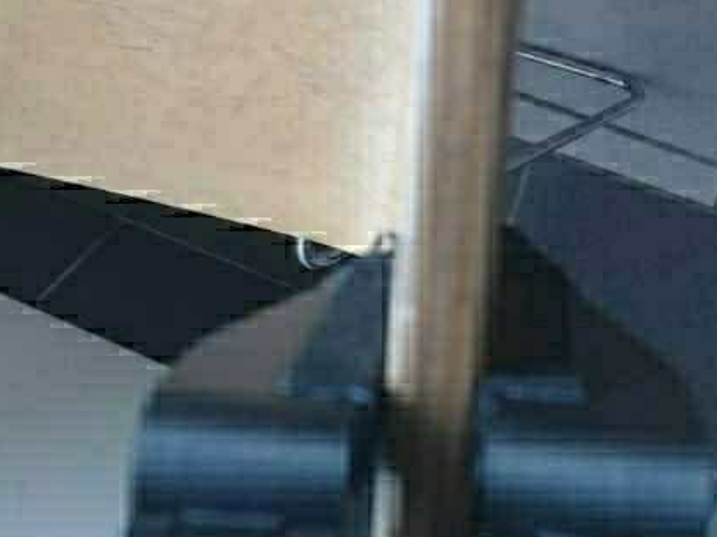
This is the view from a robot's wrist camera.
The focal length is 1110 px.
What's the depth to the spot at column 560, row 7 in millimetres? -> Its depth is about 977 mm.
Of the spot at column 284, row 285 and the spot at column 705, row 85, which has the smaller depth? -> The spot at column 705, row 85 is closer to the camera.
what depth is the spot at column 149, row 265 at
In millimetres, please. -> Looks like 1153 mm.
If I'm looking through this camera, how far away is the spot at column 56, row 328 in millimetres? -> Roughly 1053 mm from the viewpoint.
